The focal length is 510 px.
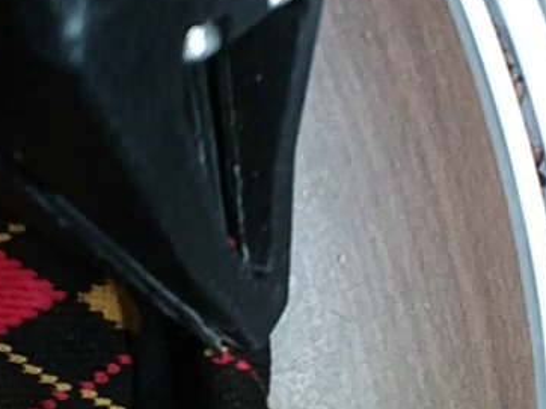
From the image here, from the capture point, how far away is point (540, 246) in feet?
0.47

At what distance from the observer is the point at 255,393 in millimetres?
93

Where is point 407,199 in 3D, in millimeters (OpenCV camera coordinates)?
(35, -1, 129)

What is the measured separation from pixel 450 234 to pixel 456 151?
2.3cm

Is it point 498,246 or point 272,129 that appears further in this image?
point 498,246

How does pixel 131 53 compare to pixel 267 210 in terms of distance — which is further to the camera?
pixel 267 210

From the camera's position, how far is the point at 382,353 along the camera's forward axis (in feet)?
0.40

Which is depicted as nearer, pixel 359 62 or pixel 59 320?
pixel 59 320

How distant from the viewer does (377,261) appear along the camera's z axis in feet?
0.41

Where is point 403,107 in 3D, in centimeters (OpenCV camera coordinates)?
(3.5, -2.5, 13.1)

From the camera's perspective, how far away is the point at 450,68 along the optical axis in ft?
0.46

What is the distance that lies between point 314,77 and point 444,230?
0.05 m

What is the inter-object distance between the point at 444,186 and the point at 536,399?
76 mm

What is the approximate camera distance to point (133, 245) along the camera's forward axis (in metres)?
0.06

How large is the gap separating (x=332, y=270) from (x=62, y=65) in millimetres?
92

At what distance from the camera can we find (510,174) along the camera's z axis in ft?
0.47

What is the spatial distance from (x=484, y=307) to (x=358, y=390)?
45 mm

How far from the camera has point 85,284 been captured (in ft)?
0.32

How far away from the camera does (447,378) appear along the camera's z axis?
128 millimetres

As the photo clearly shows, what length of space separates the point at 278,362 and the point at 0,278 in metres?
0.06

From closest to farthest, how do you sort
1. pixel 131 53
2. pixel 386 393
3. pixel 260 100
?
pixel 131 53 < pixel 260 100 < pixel 386 393

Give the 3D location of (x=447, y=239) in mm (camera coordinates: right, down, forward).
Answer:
(47, 9, 132)

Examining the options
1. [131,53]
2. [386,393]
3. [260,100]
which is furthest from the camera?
[386,393]
